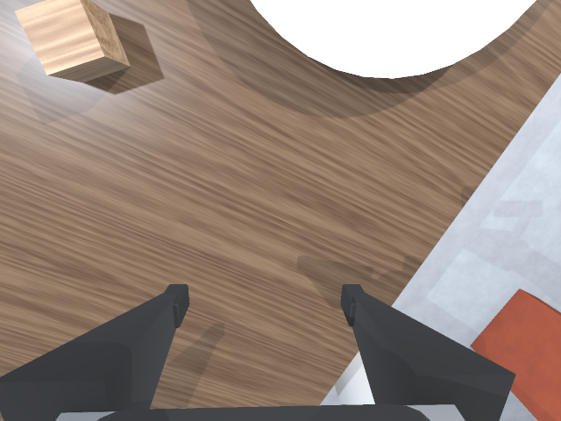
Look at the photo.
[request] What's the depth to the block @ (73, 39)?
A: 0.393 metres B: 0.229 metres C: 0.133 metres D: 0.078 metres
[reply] C
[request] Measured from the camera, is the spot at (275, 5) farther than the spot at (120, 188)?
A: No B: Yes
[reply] A
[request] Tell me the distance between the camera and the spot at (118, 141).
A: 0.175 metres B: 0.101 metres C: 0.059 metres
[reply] A
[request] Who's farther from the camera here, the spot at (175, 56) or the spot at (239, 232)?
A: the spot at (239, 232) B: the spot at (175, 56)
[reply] A
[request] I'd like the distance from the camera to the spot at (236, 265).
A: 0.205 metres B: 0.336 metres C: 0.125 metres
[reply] A
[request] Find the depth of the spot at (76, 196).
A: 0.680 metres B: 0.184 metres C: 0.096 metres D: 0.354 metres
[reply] B
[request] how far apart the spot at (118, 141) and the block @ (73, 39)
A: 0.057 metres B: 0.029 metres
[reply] A
